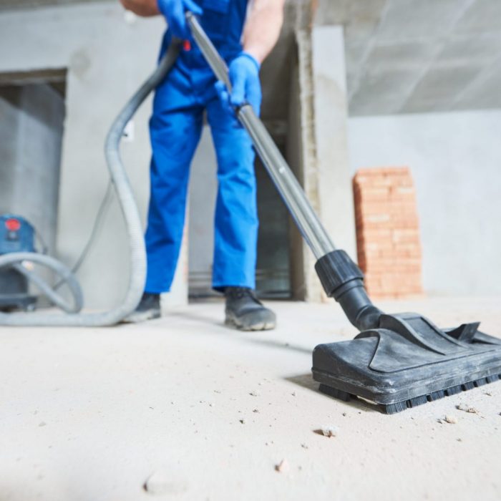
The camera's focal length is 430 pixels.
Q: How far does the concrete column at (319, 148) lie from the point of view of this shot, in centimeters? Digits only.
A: 301.6
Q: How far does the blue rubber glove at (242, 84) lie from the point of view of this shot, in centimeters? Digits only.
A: 138.7
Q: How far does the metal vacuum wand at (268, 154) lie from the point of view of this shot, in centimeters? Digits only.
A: 124.5
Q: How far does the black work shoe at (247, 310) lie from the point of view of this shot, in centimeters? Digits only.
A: 146.1
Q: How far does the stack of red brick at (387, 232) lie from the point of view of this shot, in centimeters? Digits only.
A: 357.8
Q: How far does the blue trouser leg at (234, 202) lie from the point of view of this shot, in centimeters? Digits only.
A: 162.6
